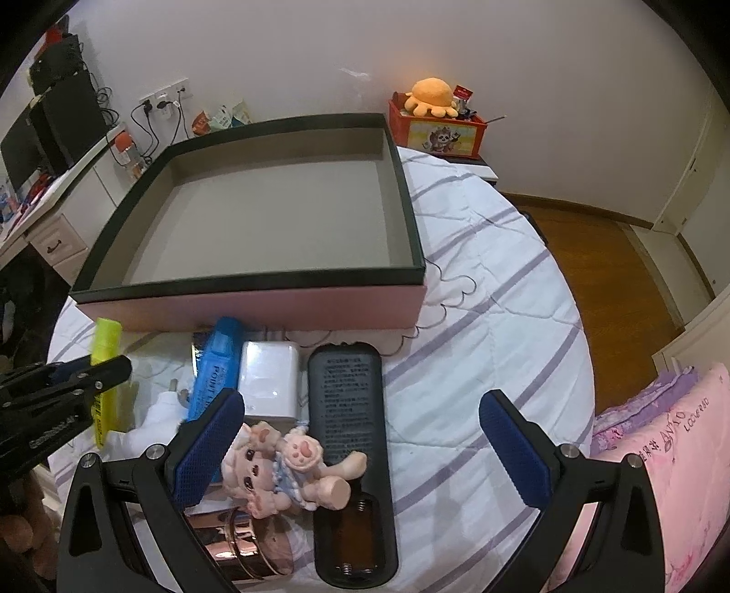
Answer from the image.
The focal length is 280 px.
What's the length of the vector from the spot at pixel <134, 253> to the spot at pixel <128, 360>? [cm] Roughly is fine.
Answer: Roughly 15 cm in a straight line.
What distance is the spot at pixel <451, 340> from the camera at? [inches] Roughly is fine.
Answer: 7 in, roughly.
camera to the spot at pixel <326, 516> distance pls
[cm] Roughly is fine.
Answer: Somewhere near 12 cm.
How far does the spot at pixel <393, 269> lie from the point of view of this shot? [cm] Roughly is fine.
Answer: Around 14 cm.
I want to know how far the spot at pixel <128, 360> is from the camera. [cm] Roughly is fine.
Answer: It's 15 cm away.
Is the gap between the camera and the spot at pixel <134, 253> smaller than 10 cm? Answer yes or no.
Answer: No.
